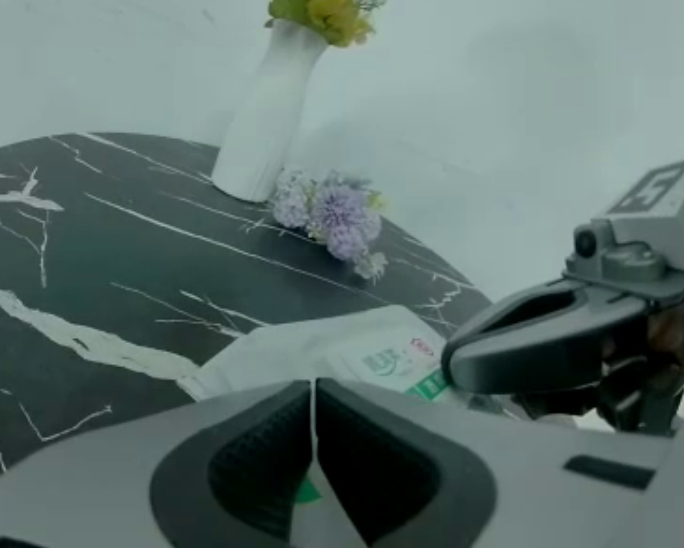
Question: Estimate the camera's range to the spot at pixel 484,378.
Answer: Somewhere near 13.1 cm.

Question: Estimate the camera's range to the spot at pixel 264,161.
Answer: Somewhere near 34.8 cm.

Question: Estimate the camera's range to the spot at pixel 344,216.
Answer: Somewhere near 34.3 cm.

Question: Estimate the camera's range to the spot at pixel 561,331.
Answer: Somewhere near 11.5 cm.

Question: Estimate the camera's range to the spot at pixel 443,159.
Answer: Somewhere near 59.5 cm.

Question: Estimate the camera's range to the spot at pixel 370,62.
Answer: Somewhere near 62.5 cm.

